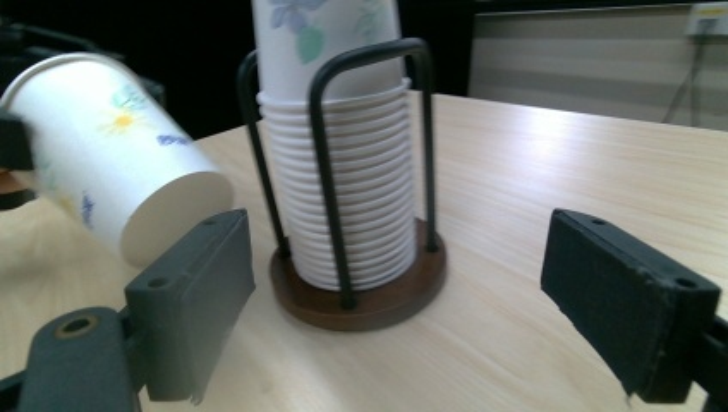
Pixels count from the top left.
Give me the depth of the spot at 81,98. I need it in m.
Answer: approximately 0.144 m
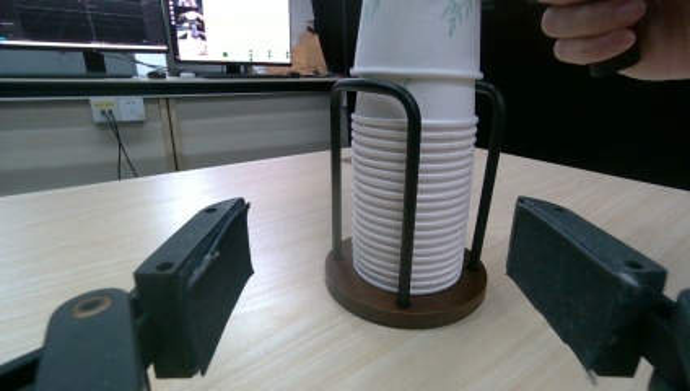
Give me the depth of the spot at 183,121. I need it in m.
Answer: approximately 1.485 m
